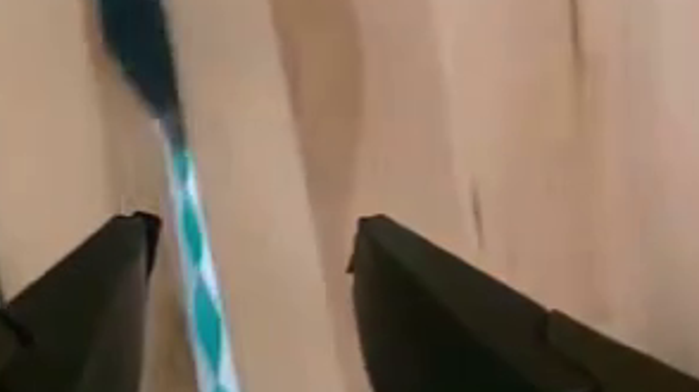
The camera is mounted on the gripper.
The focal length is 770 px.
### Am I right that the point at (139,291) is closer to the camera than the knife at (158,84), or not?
Yes.

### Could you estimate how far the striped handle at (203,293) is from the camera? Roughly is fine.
Roughly 24 cm from the viewpoint.

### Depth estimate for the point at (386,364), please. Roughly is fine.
Close to 10 cm.

